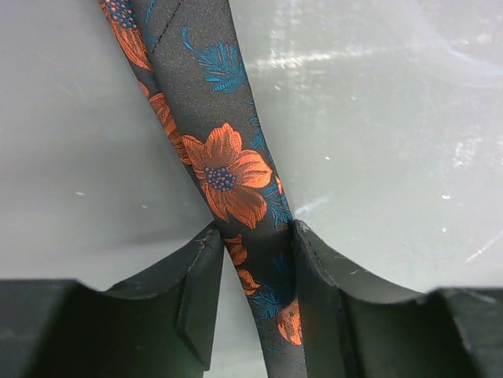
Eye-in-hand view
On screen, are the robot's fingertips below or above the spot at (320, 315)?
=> In the picture, the robot's fingertips are above the spot at (320, 315).
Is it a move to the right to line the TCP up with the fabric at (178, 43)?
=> No.
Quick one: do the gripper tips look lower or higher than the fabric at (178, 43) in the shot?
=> In the shot, the gripper tips appear lower than the fabric at (178, 43).
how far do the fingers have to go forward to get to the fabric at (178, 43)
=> Close to 2.3 centimetres.
